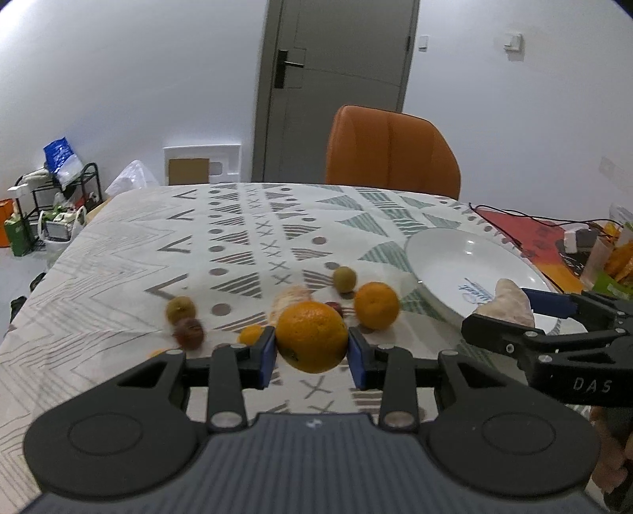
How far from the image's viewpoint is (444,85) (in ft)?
4.008

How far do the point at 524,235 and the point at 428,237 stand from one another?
39.1 centimetres

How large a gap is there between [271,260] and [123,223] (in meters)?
0.239

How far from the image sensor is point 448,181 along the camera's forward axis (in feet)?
2.776

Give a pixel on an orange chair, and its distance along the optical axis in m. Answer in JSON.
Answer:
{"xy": [391, 154], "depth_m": 0.842}

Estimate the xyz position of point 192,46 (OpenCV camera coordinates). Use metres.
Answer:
(-0.663, -1.184, 1.176)

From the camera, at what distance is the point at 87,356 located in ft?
0.592

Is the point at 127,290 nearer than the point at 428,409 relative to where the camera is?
No

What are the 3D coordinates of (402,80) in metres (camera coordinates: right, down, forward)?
(0.558, -1.151, 1.530)

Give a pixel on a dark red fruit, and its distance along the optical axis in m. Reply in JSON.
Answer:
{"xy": [190, 334], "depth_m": 0.208}

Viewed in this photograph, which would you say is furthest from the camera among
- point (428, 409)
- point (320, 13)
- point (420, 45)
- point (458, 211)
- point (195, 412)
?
point (420, 45)

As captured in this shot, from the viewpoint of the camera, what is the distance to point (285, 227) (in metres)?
0.381

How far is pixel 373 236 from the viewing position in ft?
1.305

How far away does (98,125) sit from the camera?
1.254m

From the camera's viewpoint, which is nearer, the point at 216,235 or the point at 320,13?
the point at 216,235

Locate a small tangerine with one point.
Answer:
(250,334)

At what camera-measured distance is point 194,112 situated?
140.3cm

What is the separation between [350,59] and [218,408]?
183.8 centimetres

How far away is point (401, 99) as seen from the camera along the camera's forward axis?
1.603m

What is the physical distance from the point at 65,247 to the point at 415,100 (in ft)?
7.068
